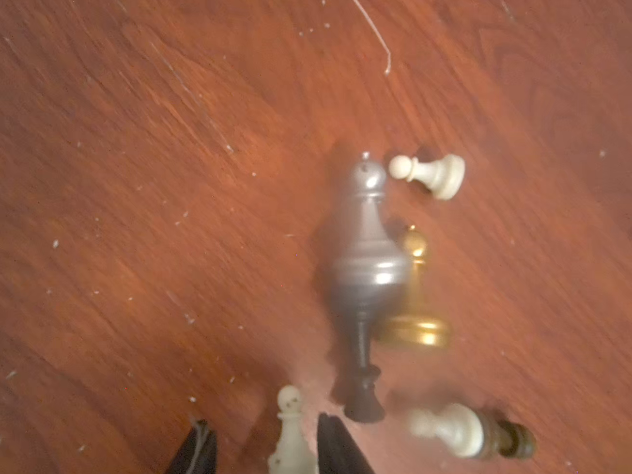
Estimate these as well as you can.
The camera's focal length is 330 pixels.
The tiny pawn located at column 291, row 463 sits 25 millimeters from the gripper's fingertips.
